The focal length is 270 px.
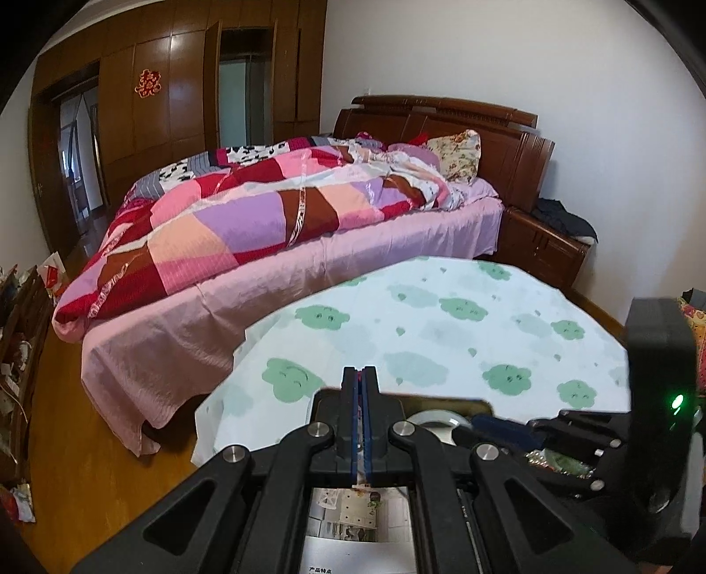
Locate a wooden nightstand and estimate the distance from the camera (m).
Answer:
(547, 247), 1.145 m

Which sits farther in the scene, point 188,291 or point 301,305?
point 188,291

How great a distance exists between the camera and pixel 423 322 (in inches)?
13.02

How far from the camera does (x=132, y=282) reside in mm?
503

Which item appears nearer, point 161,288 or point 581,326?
point 581,326

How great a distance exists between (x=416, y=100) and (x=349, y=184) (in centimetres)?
141.1

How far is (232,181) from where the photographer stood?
0.833 metres

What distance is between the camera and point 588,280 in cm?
125.7

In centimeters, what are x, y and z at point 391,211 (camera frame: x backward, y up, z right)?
(-97.5, 34.8, 13.3)

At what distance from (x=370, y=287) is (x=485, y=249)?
3.970 feet

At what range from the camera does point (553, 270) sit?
3.785ft

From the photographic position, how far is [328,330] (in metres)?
0.309

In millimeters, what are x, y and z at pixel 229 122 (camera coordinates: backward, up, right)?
(-2739, 2412, -1682)

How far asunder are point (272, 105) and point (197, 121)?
2.806 feet

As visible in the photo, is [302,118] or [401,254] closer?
[401,254]

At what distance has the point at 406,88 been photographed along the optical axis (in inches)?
69.50

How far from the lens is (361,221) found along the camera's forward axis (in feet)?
2.915

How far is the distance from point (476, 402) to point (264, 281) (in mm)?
603
